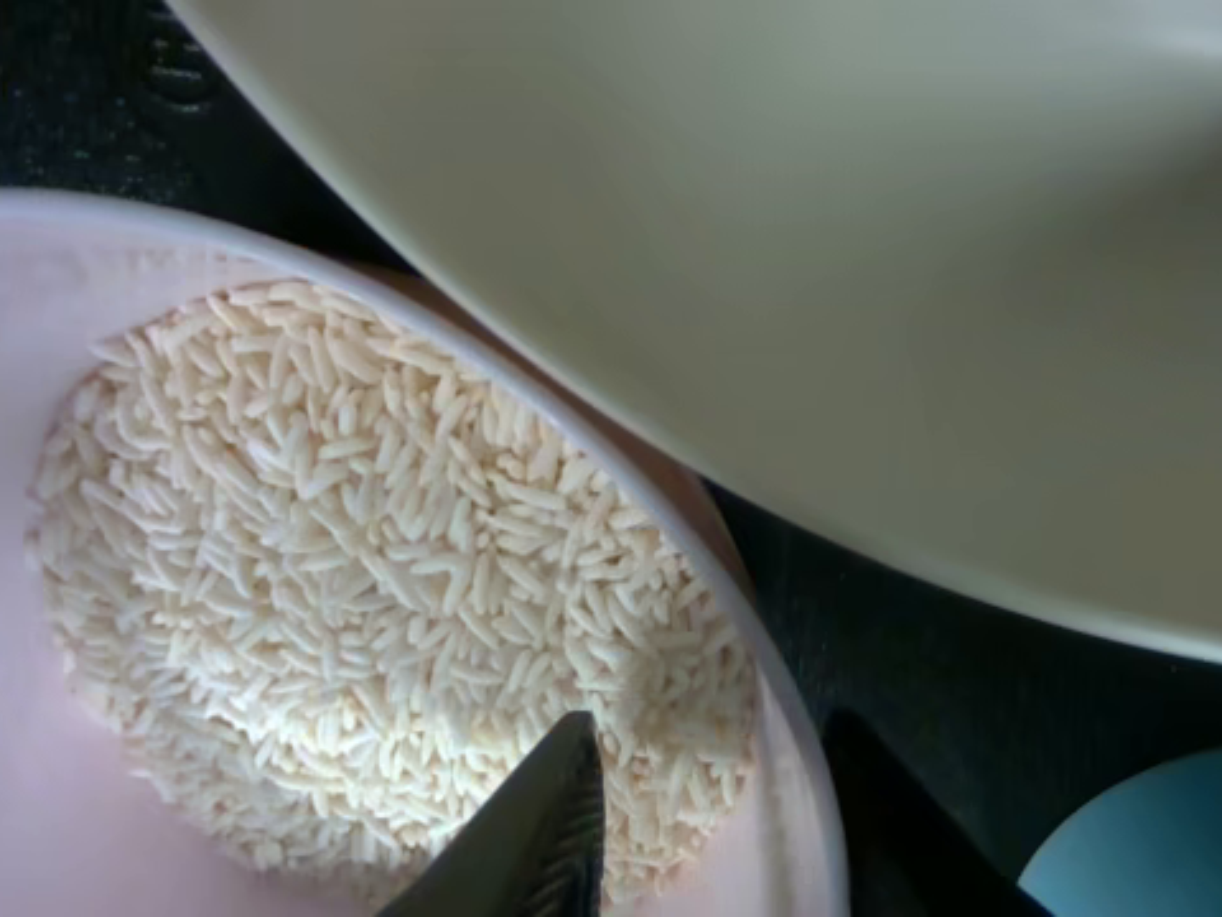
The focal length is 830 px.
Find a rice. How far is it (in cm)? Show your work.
Pixel: (362, 582)
Edges: (80, 386), (674, 870)
Apparent size = sqrt((674 - 80)^2 + (870 - 386)^2) = 766 px
True size ≈ 9.6 cm
Distance = focal length * true size / apparent size = 830 * 9.6 / 766 = 10.4 cm
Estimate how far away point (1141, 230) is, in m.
0.085
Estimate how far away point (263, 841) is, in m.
0.120
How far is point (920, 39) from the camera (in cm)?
8.6
